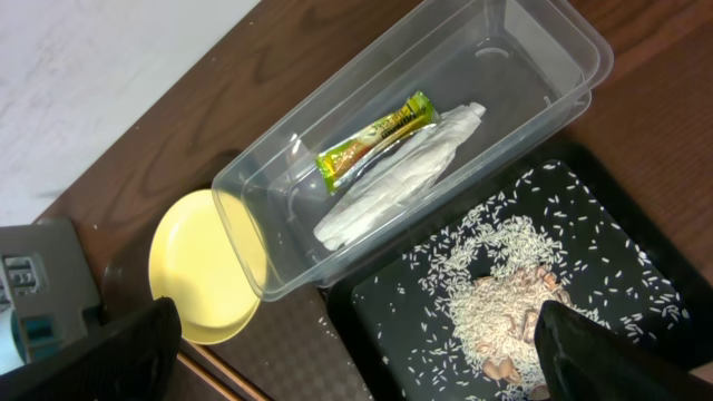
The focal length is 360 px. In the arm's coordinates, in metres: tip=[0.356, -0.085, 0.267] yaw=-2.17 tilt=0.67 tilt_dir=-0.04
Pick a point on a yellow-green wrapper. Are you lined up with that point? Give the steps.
Yellow-green wrapper: pixel (417, 115)
Where the gripper would land if lowered straight down: (463, 269)
Gap right in the picture ~ -0.037 m
Gap up in the picture ~ 0.149 m
Picture right, in the arm's axes = (cos(yaw), sin(yaw)) = (cos(-2.17), sin(-2.17)) = (-0.564, -0.826)
Picture up, in the arm's axes = (-sin(yaw), cos(yaw)) = (0.826, -0.564)
Move = gap right * picture right + gap up * picture up = -0.037 * (-0.564, -0.826) + 0.149 * (0.826, -0.564) = (0.144, -0.053) m
New position = tip + move = (0.356, -0.085) + (0.144, -0.053) = (0.500, -0.138) m
Distance to move = sqrt(0.144**2 + (-0.053)**2) = 0.153 m
Lined up (within 0.02 m)? 0.153 >= 0.02, so no
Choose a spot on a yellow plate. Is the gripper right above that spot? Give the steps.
Yellow plate: pixel (196, 274)
Where the gripper would land if lowered straight down: (463, 269)
Gap right in the picture ~ -0.329 m
Gap up in the picture ~ -0.018 m
Picture right, in the arm's axes = (cos(yaw), sin(yaw)) = (cos(-2.17), sin(-2.17)) = (-0.564, -0.826)
Picture up, in the arm's axes = (-sin(yaw), cos(yaw)) = (0.826, -0.564)
Move = gap right * picture right + gap up * picture up = -0.329 * (-0.564, -0.826) + (-0.018) * (0.826, -0.564) = (0.171, 0.282) m
New position = tip + move = (0.356, -0.085) + (0.171, 0.282) = (0.527, 0.197) m
Distance to move = sqrt(0.171**2 + 0.282**2) = 0.330 m
Lined up (within 0.02 m)? 0.330 >= 0.02, so no
